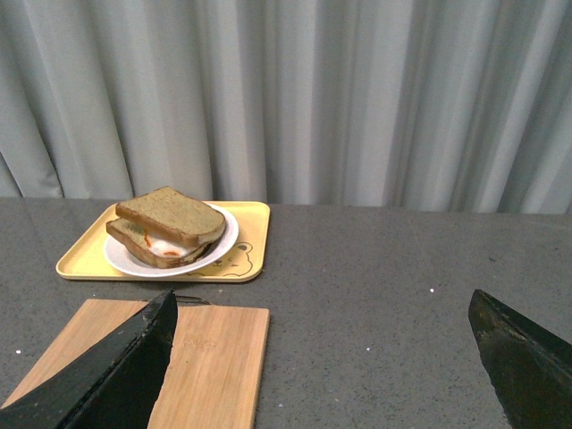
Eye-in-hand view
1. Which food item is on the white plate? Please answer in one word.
Sandwich
2. Need the farther of pixel [445, 90] and the plate at [121, 259] from the camera. Answer in JSON.
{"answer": "pixel [445, 90]"}
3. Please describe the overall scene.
A dark speckled surface stands in front of a grey curtain. On the left, a sandwich on a white plate rests in a yellow tray, with a wooden board nearer the camera. Two dark gripper fingers are visible at the lower edges of the image, and the right side of the surface is largely empty.
4. Does the camera see pixel [476, 231] from a shorter distance than pixel [370, 363]? Answer in JSON.
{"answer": false}
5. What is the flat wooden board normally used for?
It is normally used as a surface for cutting or preparing food.
6. please estimate depth for pixel [315, 358]
(in centimeters) Answer in JSON.
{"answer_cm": 40}
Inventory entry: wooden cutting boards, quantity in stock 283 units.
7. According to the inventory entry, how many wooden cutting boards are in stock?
The inventory entry lists 283 units in stock.
